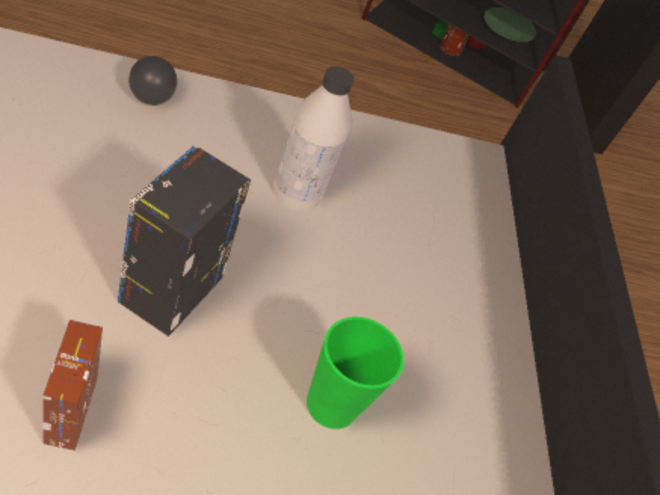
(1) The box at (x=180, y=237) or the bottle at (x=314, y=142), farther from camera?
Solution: the bottle
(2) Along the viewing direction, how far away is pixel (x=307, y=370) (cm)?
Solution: 78.4 centimetres
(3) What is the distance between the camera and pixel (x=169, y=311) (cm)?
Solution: 73.3 centimetres
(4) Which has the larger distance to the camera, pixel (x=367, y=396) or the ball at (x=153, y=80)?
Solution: the ball at (x=153, y=80)
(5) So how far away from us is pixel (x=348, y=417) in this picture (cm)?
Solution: 72.7 centimetres
